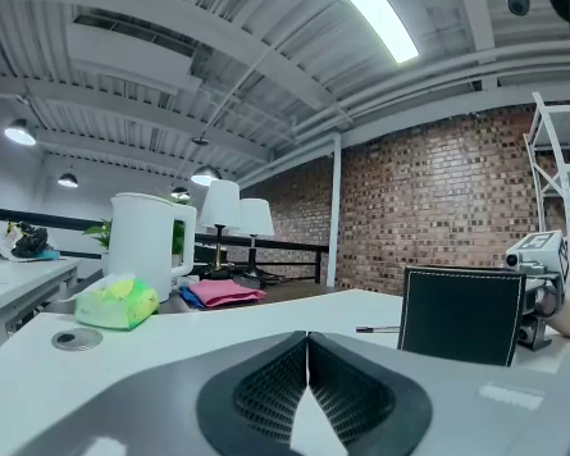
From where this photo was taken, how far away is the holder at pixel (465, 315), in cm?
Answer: 12.2 centimetres, roughly.
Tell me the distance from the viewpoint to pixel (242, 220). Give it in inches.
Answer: Around 34.5 inches.
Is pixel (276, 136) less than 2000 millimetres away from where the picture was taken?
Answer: No.
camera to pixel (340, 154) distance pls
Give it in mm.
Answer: 2821 millimetres or so.
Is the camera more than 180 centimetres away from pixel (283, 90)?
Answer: Yes.
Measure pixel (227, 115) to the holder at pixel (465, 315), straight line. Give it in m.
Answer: approx 3.824 metres
